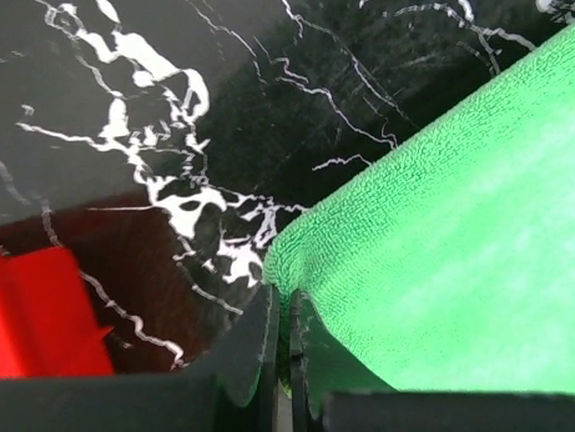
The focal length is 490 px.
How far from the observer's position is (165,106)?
8.62 inches

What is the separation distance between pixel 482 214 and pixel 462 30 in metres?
0.075

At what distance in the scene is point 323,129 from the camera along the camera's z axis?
0.212m

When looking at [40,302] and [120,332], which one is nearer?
[40,302]

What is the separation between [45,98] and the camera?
0.225 meters

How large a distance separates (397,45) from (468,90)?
35 millimetres

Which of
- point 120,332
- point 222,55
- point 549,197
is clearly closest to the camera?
point 549,197

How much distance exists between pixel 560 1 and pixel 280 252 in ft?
0.498

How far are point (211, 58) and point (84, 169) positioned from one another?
7.9 centimetres

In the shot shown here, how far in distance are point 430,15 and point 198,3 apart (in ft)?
0.317

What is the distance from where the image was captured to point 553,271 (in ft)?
0.658

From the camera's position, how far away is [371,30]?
203 millimetres

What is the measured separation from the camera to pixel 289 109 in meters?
0.212

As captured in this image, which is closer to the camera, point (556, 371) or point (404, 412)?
point (404, 412)

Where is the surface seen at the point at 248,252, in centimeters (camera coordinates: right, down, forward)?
(-1.8, 1.7, 22.5)

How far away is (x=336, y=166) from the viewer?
21.4 cm

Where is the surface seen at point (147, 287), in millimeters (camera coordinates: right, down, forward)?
(-67, 35, 234)

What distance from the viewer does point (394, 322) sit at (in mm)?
204

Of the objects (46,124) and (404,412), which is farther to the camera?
(46,124)

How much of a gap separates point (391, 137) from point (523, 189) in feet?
0.186

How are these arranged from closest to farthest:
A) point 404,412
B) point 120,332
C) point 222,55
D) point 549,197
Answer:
point 404,412
point 549,197
point 222,55
point 120,332

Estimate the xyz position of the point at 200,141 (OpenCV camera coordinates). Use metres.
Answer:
(-0.039, -0.033, 0.219)

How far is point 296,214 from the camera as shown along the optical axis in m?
0.219
